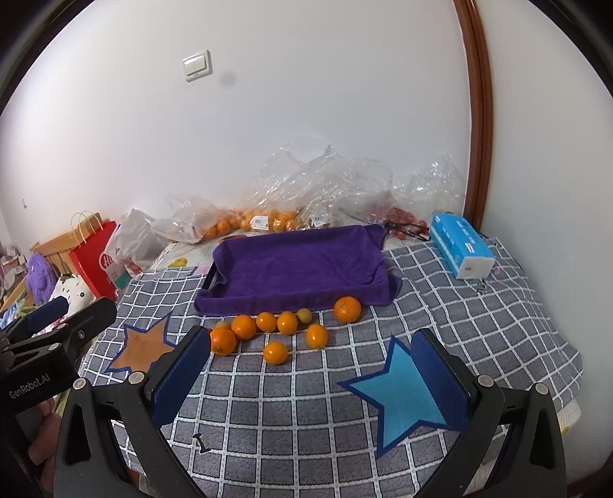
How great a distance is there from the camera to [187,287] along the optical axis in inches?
18.31

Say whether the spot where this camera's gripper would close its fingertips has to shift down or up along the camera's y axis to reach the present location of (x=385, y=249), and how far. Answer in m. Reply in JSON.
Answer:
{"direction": "up", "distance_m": 0.061}

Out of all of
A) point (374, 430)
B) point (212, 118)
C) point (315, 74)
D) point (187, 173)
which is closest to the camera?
point (374, 430)

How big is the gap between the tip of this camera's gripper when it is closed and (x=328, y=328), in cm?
23.3

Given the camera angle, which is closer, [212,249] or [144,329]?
[144,329]

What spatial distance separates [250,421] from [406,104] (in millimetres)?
753

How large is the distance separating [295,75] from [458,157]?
52.3 cm

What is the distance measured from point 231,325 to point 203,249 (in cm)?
32.2

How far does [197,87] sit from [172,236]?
1.440ft

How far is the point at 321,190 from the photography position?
0.567 metres

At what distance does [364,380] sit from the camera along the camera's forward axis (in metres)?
0.269

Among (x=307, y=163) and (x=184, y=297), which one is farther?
(x=307, y=163)

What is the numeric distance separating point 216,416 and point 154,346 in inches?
7.42

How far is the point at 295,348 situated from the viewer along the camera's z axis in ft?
1.075

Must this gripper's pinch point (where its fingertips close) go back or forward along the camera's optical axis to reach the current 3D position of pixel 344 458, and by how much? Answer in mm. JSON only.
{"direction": "forward", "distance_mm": 63}

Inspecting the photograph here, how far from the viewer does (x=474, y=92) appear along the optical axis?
0.413 metres

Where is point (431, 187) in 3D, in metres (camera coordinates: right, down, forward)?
(0.315, -0.193, 0.543)

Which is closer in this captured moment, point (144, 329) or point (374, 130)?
point (144, 329)

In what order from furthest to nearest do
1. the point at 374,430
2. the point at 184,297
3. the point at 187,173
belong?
1. the point at 187,173
2. the point at 184,297
3. the point at 374,430

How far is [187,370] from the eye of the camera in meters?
0.081

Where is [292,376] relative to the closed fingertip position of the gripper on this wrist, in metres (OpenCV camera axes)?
(-0.025, 0.116, 0.157)

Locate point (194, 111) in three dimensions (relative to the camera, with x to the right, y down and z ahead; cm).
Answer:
(-34.1, -43.8, 52.6)

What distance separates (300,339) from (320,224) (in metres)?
0.316

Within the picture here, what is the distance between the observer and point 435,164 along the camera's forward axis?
51.9cm

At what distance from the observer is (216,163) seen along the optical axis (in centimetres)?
61.8

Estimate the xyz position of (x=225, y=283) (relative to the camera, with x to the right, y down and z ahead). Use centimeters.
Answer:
(-17.1, 4.5, 45.1)

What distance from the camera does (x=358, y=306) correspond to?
0.350 metres
